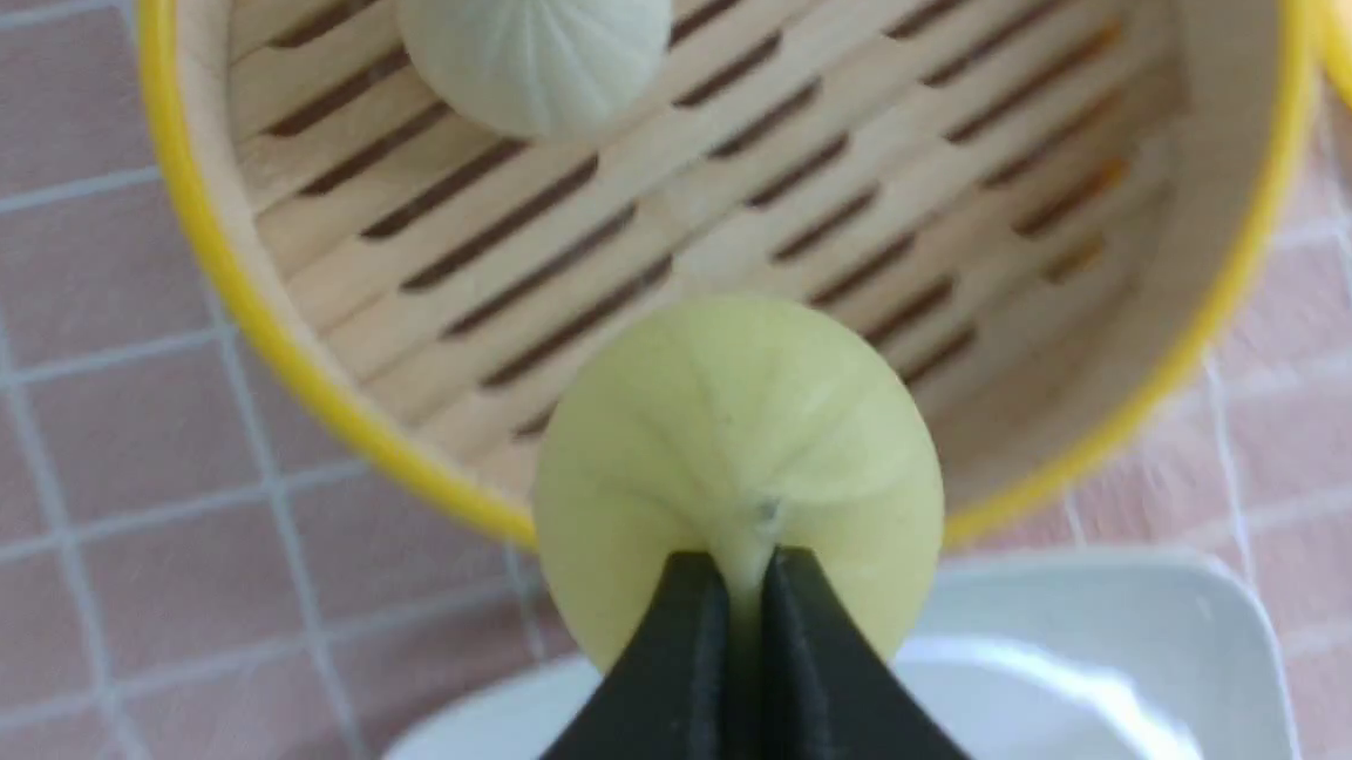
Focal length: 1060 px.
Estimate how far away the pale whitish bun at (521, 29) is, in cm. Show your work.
Real span ≈ 5.3 cm
Edge pixels: (401, 29), (671, 29)
Span in the image = 671 - 401 = 270 px
Depth = focal length * real span / span in the image = 1060 * 5.3 / 270 = 20.8 cm
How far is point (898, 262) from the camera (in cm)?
23.8
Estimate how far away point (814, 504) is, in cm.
12.2
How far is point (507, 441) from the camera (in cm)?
22.5
